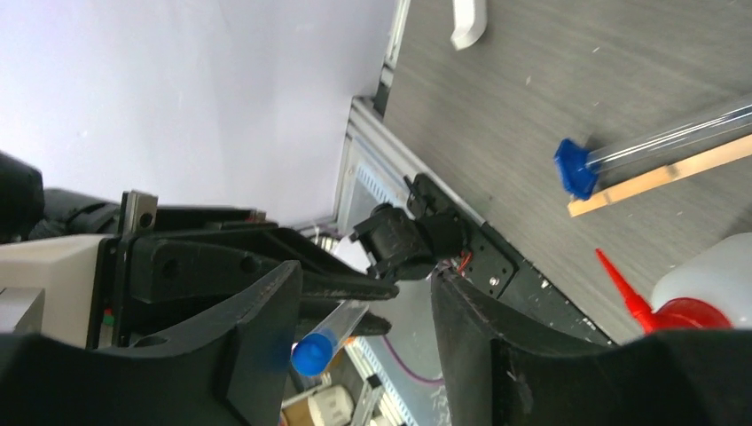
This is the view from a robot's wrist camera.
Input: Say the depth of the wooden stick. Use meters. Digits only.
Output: 0.26
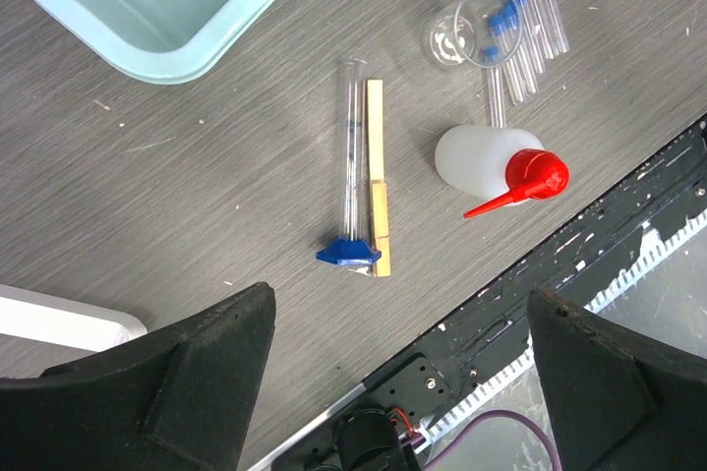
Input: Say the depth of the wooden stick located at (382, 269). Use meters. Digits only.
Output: 0.40
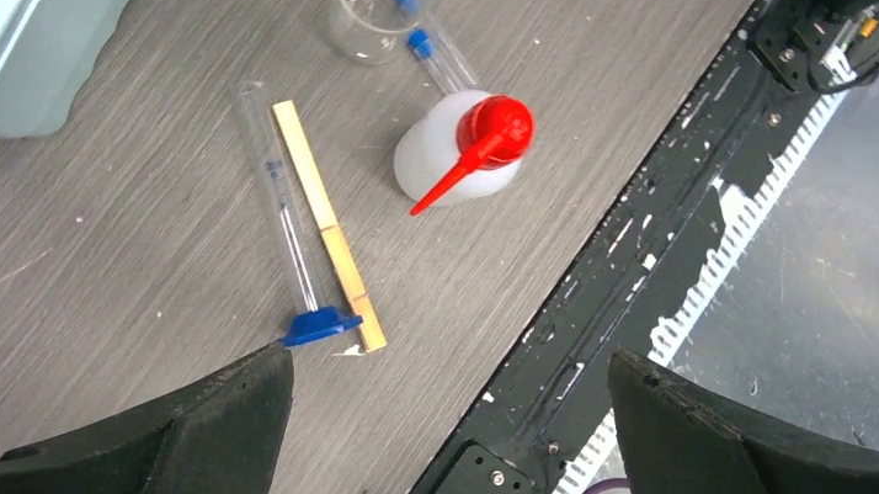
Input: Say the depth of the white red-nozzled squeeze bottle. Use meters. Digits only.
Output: 0.27
